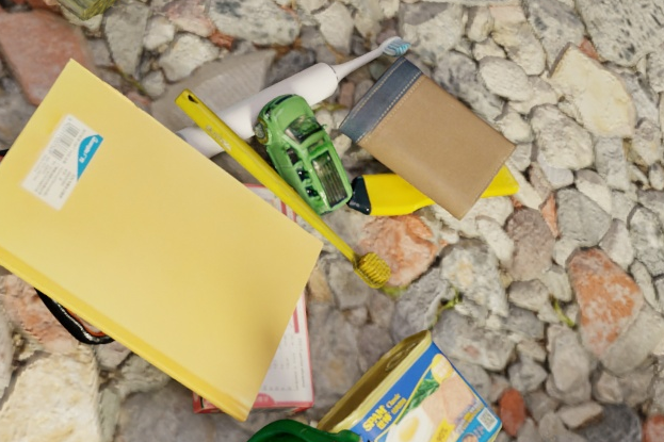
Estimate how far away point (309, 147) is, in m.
0.671
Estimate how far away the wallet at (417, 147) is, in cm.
72.7
